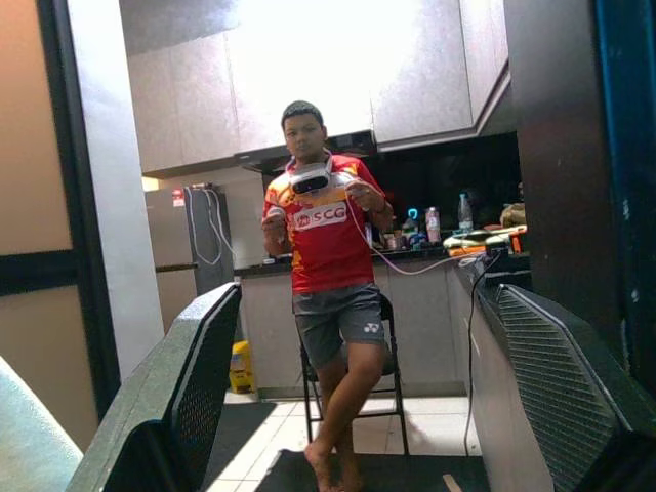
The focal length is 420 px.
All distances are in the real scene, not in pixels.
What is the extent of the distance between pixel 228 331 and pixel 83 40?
1.239 meters

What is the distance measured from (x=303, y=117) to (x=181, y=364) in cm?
139.0

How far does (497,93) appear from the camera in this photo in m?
1.408

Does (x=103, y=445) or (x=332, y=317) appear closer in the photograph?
(x=103, y=445)

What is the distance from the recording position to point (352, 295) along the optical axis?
4.426ft

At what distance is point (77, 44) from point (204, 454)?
1.237 metres

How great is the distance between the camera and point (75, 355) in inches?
37.68

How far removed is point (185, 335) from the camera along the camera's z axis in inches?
3.24

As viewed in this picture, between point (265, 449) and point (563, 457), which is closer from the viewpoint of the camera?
point (563, 457)

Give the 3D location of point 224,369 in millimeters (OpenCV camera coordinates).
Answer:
(-25, 31, 96)

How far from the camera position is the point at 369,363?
127.6 cm

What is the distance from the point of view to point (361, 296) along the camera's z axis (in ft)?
4.421

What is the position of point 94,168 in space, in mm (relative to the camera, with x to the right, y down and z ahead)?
(-592, -170, 1034)

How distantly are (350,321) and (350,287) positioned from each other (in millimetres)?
109

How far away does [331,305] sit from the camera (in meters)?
1.356

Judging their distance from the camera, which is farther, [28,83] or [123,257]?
[123,257]

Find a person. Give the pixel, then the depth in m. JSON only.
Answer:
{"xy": [328, 298], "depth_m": 1.361}

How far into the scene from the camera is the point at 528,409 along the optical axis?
9.9 centimetres
